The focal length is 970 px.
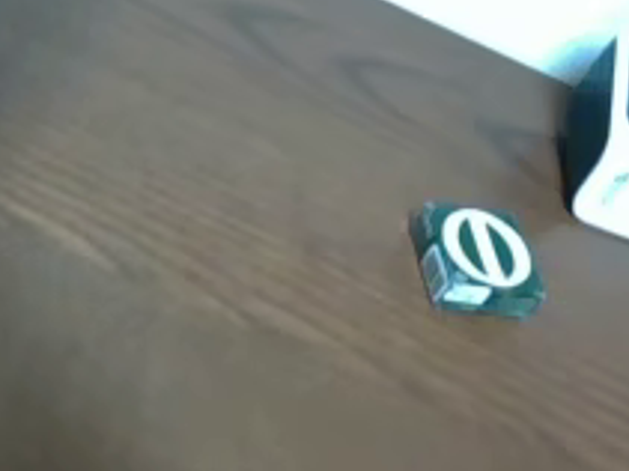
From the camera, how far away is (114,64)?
582 millimetres

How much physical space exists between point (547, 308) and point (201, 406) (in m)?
0.243

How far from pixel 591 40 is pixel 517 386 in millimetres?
312

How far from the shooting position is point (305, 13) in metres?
0.693

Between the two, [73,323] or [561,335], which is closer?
[73,323]

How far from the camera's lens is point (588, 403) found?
0.562 metres

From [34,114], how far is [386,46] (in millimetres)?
279

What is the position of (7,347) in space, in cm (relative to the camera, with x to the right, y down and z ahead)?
(-14.1, 5.1, 42.9)

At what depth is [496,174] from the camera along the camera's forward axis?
66.3 centimetres

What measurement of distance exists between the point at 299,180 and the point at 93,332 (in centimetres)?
17.7

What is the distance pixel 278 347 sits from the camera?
1.625 ft

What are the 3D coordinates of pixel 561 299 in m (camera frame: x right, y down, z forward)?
(0.148, 0.040, 0.610)

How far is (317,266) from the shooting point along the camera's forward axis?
543mm

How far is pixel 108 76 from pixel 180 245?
12.7cm

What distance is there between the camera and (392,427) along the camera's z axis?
0.492 metres

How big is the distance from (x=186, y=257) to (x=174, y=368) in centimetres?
7.1

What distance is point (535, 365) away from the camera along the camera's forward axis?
56.4 centimetres

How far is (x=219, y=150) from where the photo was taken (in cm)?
57.0

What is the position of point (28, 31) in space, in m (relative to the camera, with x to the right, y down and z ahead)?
(-0.171, -0.121, 0.568)
